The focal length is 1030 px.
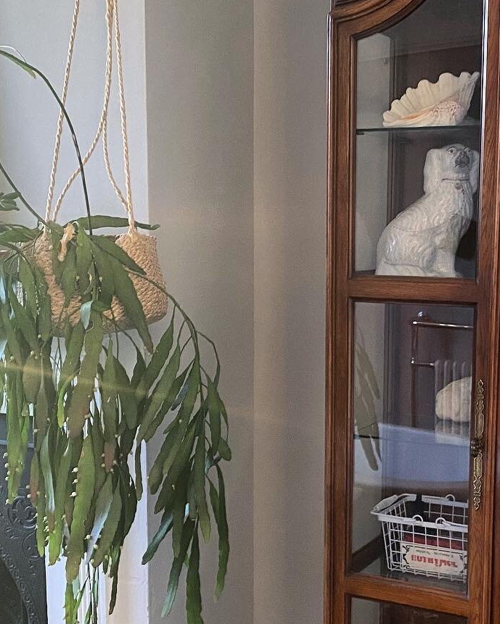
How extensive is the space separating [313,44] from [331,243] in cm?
59

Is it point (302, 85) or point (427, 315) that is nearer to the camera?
point (427, 315)

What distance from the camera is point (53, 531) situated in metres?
1.60

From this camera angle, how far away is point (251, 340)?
91.2 inches

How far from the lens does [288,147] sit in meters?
2.27

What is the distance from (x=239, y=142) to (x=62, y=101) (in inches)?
17.5

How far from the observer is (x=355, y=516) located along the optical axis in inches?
73.9

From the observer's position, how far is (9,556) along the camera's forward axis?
215 cm

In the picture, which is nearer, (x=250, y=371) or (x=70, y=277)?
(x=70, y=277)

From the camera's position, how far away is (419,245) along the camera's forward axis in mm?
1808

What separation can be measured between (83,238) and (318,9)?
914 mm

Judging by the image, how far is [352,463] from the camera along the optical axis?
73.6 inches

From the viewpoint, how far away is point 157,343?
1.91 metres

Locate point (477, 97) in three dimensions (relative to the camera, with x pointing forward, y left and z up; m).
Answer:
(1.73, -0.38, 0.35)

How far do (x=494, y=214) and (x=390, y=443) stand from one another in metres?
0.47

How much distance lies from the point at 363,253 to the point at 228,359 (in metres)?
0.50

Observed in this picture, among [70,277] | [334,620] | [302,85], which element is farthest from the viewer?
[302,85]

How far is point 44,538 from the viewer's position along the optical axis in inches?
64.9

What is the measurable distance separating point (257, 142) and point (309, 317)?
40 cm

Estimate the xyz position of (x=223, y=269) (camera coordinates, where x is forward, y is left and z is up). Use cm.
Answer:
(219, 5, 9)

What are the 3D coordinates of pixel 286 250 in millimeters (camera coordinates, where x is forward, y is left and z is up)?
(2284, -81, 134)

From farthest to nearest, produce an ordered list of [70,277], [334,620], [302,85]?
[302,85], [334,620], [70,277]

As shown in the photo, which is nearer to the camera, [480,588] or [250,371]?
[480,588]
